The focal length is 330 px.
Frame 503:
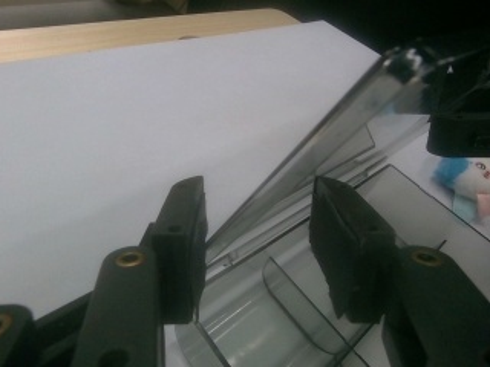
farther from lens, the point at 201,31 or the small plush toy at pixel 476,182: The point at 201,31
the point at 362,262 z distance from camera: 3 inches
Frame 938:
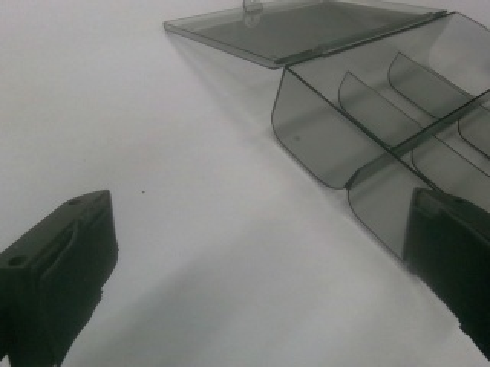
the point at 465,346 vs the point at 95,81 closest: The point at 465,346
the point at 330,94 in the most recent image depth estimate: 9 inches
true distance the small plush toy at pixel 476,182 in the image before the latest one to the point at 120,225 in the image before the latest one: 12 inches
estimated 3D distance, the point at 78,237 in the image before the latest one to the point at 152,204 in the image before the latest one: 2 inches
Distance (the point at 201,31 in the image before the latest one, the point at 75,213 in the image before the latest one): 14 inches
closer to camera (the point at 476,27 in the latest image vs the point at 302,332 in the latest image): The point at 302,332 in the latest image
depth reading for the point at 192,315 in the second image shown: 5 inches
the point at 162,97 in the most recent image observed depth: 8 inches
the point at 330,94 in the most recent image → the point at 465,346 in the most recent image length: 6 inches
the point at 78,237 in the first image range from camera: 8 inches
